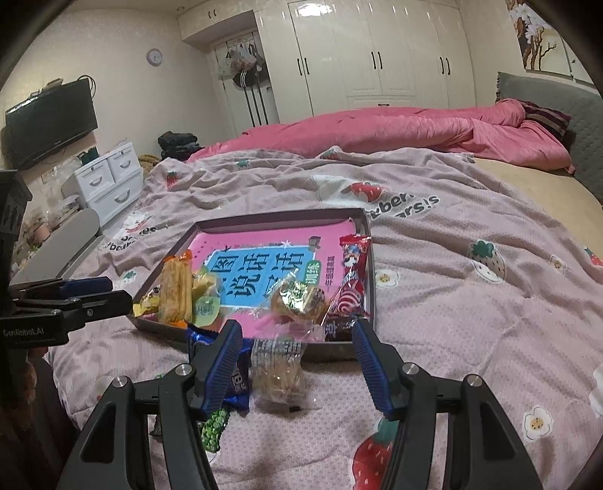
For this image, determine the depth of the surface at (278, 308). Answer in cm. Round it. That's 22 centimeters.
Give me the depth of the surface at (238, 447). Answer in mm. I'd say 139 millimeters.
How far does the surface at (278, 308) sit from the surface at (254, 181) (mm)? Roughly 426 millimeters.
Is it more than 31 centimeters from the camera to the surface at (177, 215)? Yes
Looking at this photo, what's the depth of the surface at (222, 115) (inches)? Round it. Depth: 111 inches.
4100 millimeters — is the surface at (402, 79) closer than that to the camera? Yes
